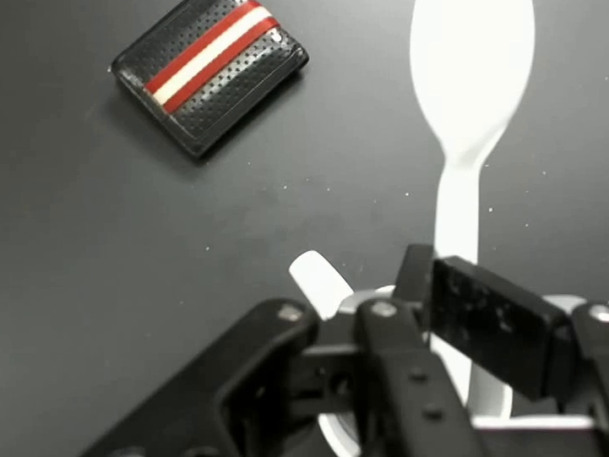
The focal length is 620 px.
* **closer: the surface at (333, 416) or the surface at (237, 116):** The surface at (333, 416)
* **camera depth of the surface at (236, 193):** 41.6 cm
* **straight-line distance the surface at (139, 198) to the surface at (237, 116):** 8.5 cm
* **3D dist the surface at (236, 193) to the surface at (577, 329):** 31.8 cm
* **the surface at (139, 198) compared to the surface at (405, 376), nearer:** The surface at (405, 376)
